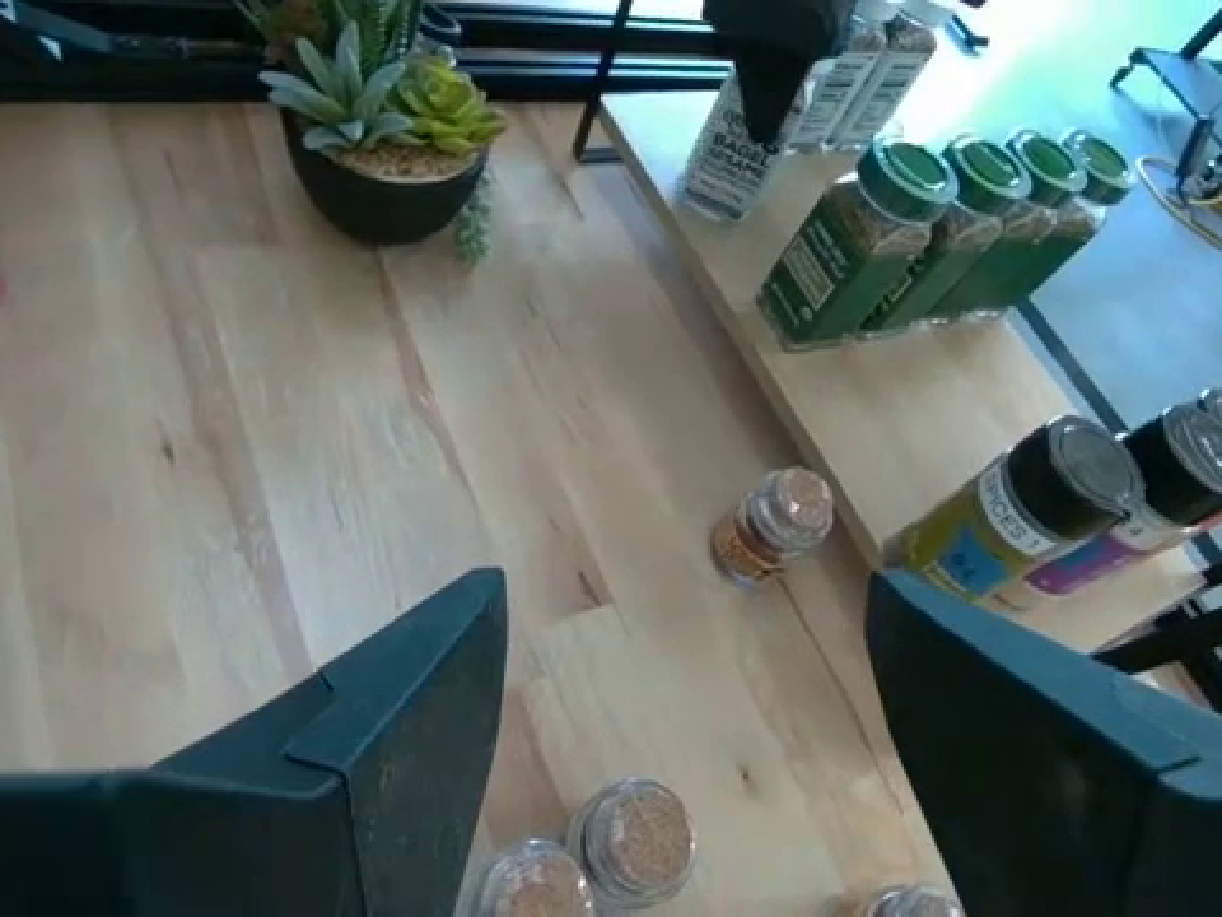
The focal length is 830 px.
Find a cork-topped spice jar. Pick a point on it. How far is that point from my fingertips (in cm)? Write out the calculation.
Where the fingertips would meet: pixel (692, 601), depth ≈ 10.9 cm
Cork-topped spice jar: pixel (533, 862), depth ≈ 25.3 cm
Forward = object depth − fingertip depth = 25.3 − 10.9 = 14.4 cm
Right of the fingertips ≈ -3.5 cm
Down from the fingertips ≈ 10.5 cm
Distance = √(forward² + right² + down²) = √(14.4² + (-3.5)² + 10.5²) = 18.2 cm
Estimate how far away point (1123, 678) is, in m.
0.073
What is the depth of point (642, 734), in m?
0.347
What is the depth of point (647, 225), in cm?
51.7
